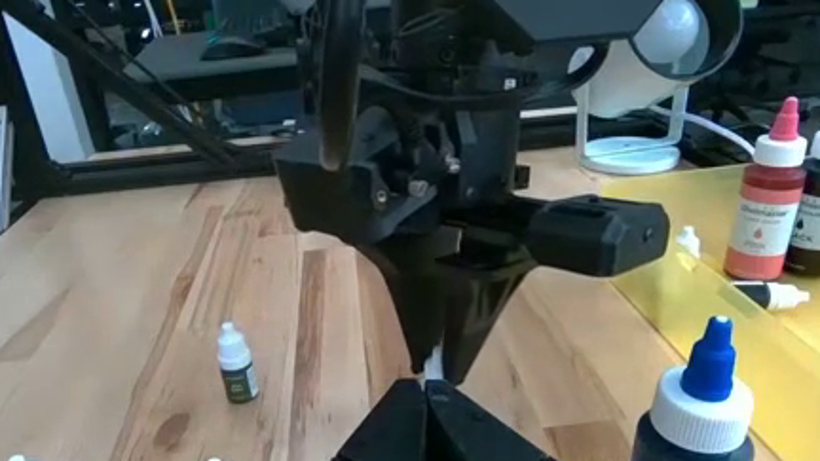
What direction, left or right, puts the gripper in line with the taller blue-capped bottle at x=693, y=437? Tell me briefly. My answer: right.
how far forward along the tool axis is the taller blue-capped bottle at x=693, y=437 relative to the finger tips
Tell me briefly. Approx. 6.0 centimeters.
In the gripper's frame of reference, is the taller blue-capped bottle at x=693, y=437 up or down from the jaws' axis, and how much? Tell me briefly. It's 4.7 centimeters down.
